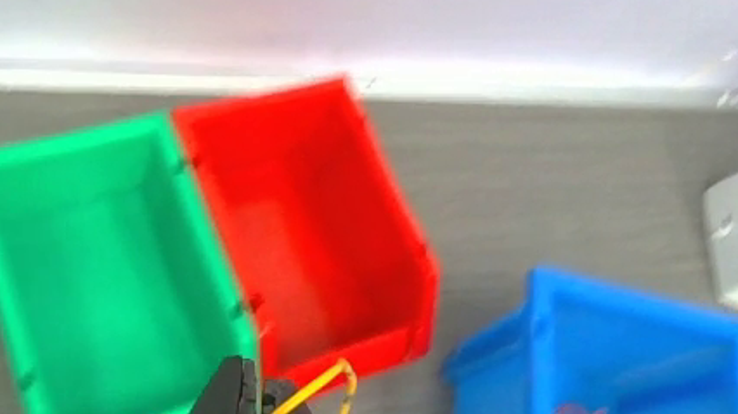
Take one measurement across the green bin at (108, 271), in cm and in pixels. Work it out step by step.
Actual span ≈ 12.1 cm
Edge pixels: (1, 329), (225, 255)
Span in pixels = sqrt((225 - 1)^2 + (329 - 255)^2) = 236 px
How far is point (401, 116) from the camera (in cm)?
57.2
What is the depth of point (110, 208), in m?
0.478
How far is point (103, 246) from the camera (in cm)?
47.0
